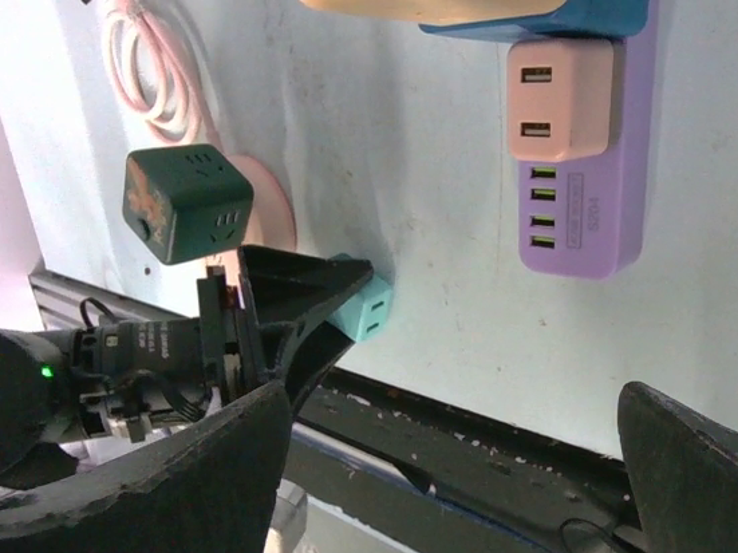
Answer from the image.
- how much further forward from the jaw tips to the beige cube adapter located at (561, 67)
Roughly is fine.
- 10cm
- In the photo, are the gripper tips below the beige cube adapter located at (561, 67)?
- yes
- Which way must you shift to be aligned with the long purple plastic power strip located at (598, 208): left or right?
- right
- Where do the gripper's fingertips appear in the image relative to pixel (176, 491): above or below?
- above
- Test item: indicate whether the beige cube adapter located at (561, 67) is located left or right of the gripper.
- right
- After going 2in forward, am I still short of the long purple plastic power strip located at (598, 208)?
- yes
